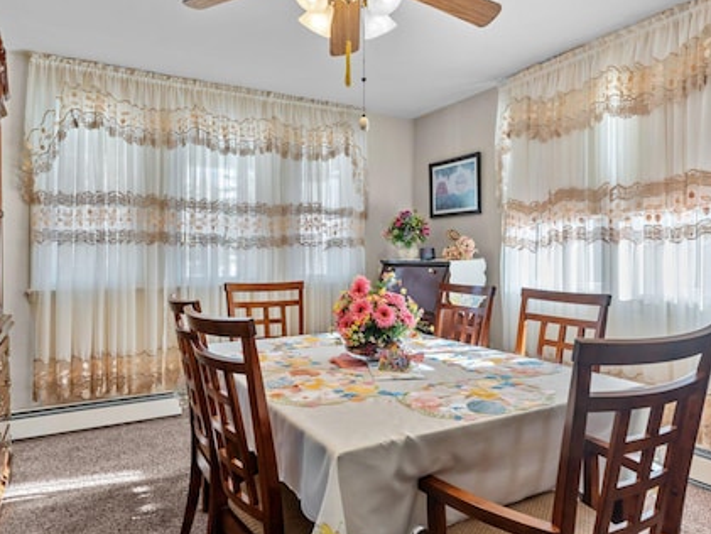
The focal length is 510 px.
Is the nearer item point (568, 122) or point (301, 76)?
point (568, 122)

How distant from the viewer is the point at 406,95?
435 cm

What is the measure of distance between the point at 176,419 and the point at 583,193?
10.8ft

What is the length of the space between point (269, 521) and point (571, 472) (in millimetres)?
801

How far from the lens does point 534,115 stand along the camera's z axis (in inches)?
141

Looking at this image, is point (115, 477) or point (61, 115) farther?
point (61, 115)

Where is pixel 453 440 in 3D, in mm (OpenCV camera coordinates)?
(257, 447, 1306)

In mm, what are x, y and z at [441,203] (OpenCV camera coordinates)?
(816, -595, 4708)

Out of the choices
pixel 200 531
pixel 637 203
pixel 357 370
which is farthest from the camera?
pixel 637 203

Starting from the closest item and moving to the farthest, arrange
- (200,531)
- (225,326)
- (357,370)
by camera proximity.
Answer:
(225,326), (357,370), (200,531)

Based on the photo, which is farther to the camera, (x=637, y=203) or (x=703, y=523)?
(x=637, y=203)

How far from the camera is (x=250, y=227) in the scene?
14.1 feet

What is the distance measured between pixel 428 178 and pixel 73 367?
3.31 meters

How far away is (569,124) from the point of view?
10.9ft

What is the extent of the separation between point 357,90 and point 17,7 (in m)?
2.32

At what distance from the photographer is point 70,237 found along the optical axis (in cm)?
373

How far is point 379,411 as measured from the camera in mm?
1463

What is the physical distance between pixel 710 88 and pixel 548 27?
98 cm

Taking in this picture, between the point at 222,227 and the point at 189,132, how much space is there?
0.77 meters

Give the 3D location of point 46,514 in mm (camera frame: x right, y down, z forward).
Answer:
(-1438, 1158, 2520)

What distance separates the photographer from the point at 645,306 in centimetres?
289

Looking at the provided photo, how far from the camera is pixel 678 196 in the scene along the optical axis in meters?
2.68

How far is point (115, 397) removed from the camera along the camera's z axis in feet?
12.8
